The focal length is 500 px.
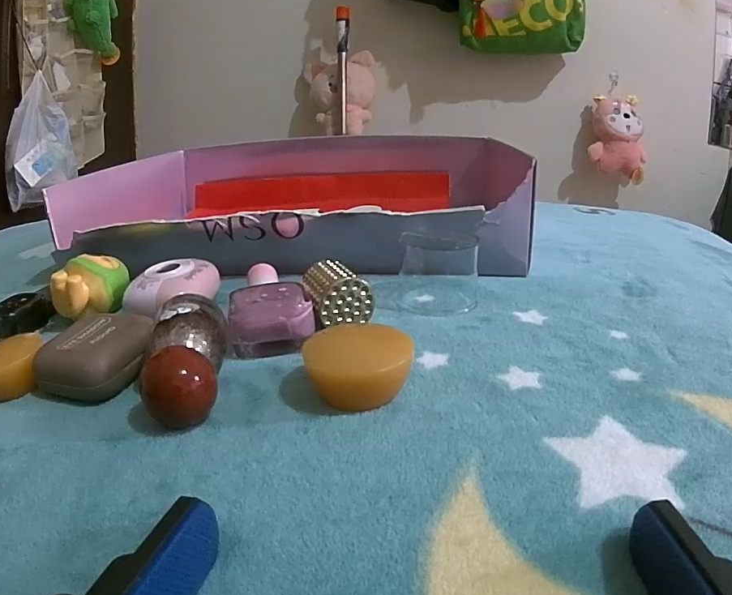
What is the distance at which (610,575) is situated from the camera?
8.7 centimetres

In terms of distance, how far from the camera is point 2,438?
14.5cm

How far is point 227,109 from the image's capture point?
1360 mm

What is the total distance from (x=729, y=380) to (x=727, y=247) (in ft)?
0.959

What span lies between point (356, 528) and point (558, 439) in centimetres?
6.7

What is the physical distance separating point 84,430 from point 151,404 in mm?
34

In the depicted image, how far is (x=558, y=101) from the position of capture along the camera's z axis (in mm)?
1234

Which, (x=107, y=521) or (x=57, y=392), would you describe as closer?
(x=107, y=521)

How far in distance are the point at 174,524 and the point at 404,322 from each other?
0.146 m

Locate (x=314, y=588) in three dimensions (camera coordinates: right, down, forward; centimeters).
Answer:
(-1.3, 6.1, 9.3)

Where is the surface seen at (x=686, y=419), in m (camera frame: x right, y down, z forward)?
(0.107, 0.039, 0.138)

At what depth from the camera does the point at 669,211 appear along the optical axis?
1291 millimetres

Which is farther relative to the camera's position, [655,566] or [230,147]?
[230,147]

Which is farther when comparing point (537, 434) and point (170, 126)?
point (170, 126)

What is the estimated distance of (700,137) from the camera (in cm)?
119.3

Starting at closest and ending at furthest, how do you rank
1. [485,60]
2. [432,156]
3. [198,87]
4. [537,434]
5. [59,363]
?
[537,434] < [59,363] < [432,156] < [485,60] < [198,87]

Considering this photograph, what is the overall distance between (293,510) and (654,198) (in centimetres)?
150.0

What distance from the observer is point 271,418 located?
155 millimetres

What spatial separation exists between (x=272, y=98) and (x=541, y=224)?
1145mm

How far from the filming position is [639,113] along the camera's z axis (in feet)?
3.950

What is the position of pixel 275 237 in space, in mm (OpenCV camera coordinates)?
(-50, -34, 271)

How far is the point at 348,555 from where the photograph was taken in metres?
0.101

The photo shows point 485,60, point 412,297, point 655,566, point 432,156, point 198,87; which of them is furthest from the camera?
point 198,87
